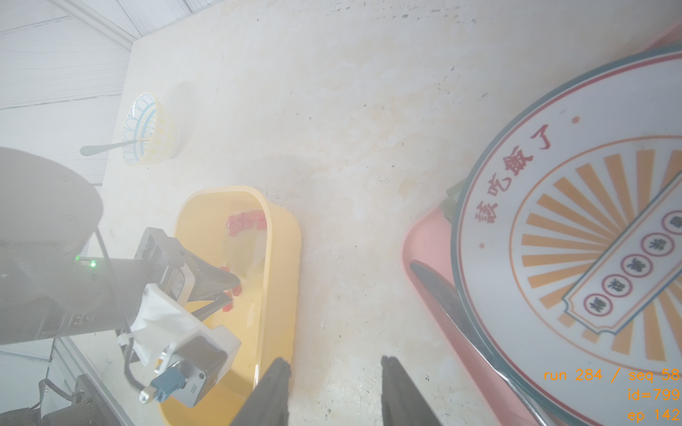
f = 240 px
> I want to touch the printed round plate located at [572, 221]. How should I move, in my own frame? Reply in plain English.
The hand-frame displacement from the fingertips to the printed round plate located at [572, 221] is 15.2 centimetres to the right, 2.1 centimetres up and 7.8 centimetres forward.
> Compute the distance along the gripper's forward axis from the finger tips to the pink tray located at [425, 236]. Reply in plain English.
Along the gripper's pointing direction, the pink tray located at [425, 236] lies ahead of the fingertips by 12.2 centimetres.
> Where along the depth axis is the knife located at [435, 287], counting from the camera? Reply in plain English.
In this image, the depth of the knife located at [435, 287] is roughly 20.0 centimetres.
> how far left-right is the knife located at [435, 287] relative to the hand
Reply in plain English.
Seen from the wrist camera, the knife located at [435, 287] is offset from the fingertips by 8.2 centimetres to the right.
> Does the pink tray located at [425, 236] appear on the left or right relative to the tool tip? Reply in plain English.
To bring the tool in line with the pink tray located at [425, 236], nudge it right.
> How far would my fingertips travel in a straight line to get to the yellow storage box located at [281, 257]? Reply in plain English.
The distance separating the yellow storage box located at [281, 257] from the fingertips is 14.3 centimetres.
